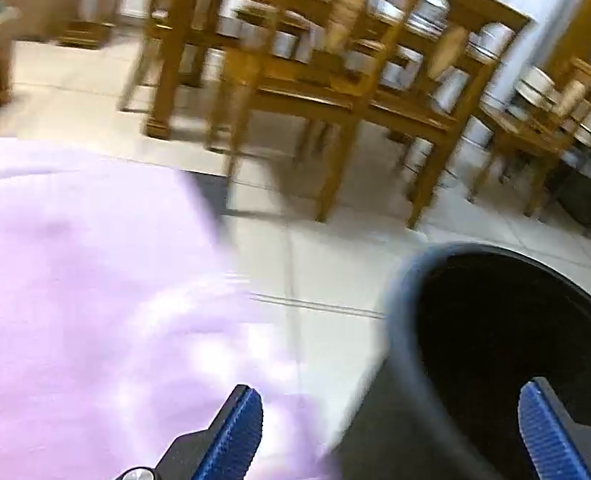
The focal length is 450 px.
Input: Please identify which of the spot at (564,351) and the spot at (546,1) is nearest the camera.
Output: Should be the spot at (564,351).
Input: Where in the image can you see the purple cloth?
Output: (38,372)
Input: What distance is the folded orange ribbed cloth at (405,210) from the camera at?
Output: There isn't a folded orange ribbed cloth in this view.
